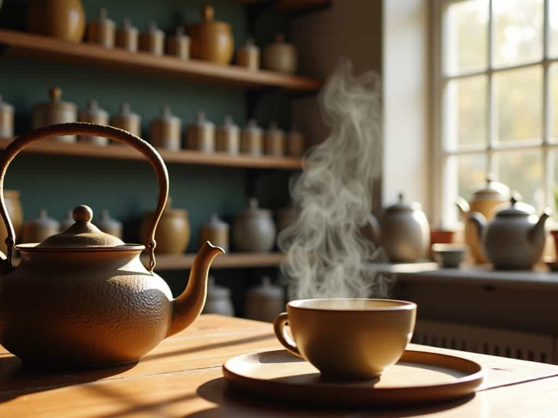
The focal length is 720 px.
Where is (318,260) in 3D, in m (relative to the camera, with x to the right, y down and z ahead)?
(0.18, 0.23, 3.22)

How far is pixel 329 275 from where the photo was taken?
3087mm

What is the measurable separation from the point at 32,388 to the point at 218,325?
56cm

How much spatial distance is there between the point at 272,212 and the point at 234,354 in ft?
8.47

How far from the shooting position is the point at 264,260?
124 inches

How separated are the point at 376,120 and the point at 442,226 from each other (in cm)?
55

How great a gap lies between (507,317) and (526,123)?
3.30ft

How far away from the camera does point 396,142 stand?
3203mm

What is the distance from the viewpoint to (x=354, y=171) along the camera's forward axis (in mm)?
3242

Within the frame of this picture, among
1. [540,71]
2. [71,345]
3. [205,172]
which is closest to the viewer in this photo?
[71,345]

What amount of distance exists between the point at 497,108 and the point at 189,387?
102 inches

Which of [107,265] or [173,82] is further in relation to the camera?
[173,82]

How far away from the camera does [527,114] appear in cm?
297

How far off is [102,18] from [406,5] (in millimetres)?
1357

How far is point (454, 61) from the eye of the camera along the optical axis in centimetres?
330

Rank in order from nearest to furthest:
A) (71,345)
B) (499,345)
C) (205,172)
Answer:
1. (71,345)
2. (499,345)
3. (205,172)

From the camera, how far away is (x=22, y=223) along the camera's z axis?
8.95 ft

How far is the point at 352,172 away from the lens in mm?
3256

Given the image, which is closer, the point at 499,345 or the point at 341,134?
the point at 499,345

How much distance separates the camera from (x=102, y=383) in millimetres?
780

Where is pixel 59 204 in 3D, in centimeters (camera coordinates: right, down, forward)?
(-92, -2, 301)

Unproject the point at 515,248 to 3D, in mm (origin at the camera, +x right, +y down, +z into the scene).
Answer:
(810, 135, 2445)

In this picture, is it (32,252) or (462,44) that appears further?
(462,44)
